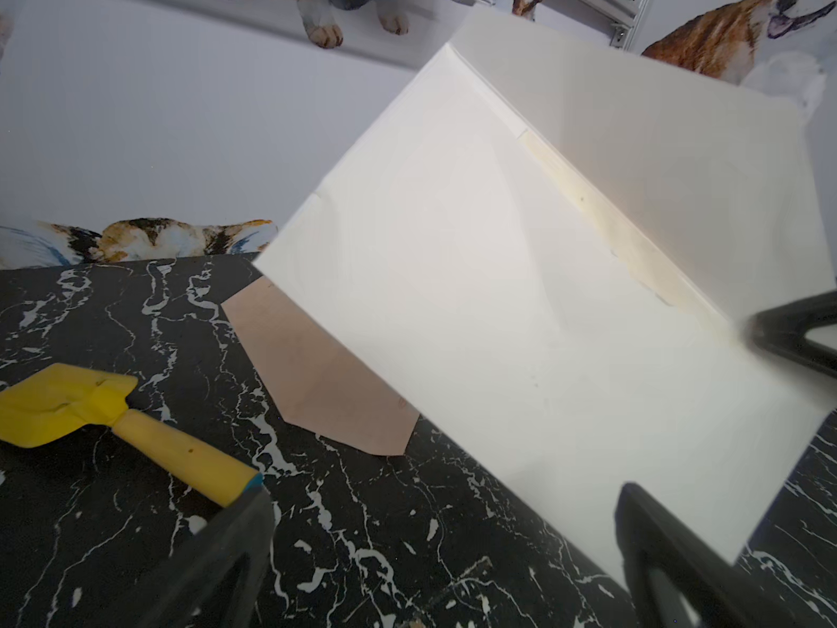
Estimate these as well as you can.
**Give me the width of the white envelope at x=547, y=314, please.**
20.8 centimetres

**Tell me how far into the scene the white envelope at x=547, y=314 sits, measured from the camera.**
13.4 centimetres

